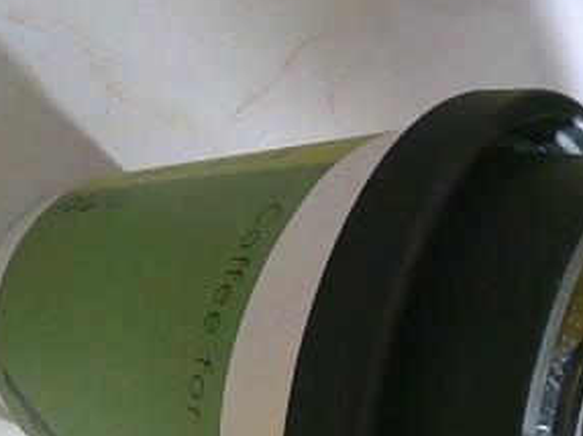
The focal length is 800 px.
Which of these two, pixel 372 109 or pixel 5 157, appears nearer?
pixel 5 157

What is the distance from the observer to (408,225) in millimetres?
91

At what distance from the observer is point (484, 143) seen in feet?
0.324

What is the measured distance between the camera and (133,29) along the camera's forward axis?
7.51 inches

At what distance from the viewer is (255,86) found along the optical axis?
0.218 meters

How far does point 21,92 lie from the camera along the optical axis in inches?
6.78

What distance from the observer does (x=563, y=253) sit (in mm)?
88

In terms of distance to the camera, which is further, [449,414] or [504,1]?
[504,1]

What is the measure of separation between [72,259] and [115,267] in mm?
16

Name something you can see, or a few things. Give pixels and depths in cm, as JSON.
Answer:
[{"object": "cup", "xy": [174, 369], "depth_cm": 10.7}]

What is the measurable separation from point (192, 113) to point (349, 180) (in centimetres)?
10.8

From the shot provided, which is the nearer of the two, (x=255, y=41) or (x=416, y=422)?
(x=416, y=422)

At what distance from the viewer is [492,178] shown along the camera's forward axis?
9.9cm

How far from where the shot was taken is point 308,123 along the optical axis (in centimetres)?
23.3

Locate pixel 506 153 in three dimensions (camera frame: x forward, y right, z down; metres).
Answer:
(0.104, 0.028, -0.008)

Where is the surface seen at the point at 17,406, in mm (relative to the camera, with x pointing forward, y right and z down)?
(155, -52, 36)

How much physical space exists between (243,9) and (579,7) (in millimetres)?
198
